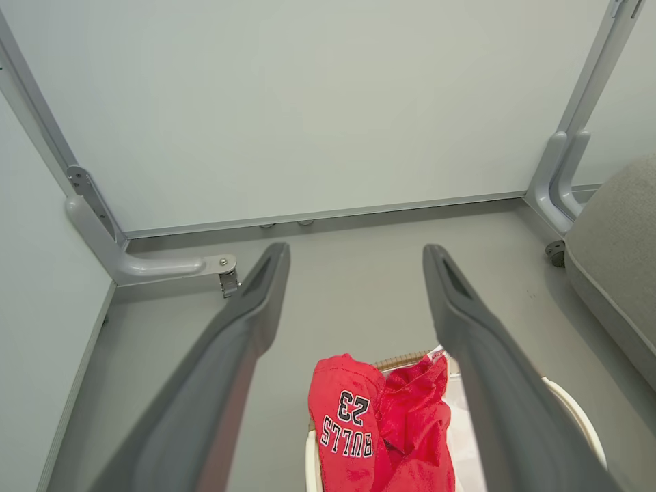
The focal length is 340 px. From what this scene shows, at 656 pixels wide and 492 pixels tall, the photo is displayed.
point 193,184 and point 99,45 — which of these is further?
point 193,184

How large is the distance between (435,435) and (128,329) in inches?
23.34

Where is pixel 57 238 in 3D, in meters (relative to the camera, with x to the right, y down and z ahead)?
(-0.399, -0.012, 0.501)

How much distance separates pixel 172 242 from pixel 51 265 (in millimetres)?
357

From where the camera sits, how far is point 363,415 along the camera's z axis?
0.380m

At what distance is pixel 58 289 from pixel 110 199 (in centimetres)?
24.6

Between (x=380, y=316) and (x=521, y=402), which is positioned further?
(x=380, y=316)

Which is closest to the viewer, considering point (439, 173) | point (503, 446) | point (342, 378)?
point (503, 446)

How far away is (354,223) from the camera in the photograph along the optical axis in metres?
0.878

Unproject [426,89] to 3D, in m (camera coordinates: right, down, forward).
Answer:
(0.188, -0.297, 0.626)

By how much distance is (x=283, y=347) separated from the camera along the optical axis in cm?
61.6

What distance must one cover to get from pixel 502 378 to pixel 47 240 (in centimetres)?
59.9

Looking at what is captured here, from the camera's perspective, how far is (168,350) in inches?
24.39

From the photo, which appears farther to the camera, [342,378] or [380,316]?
[380,316]

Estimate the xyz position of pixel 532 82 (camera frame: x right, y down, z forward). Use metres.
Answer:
(0.415, -0.333, 0.645)

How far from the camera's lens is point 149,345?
628 millimetres

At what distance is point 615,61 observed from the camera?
63.7cm

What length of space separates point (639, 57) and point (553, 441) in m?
0.958

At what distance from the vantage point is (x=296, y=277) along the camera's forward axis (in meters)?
0.744

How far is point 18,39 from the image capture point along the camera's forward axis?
1.594ft

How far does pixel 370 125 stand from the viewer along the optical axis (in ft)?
2.149

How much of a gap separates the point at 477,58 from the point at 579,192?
520mm

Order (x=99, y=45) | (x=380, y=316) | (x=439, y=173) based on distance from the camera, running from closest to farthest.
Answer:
(x=99, y=45)
(x=380, y=316)
(x=439, y=173)
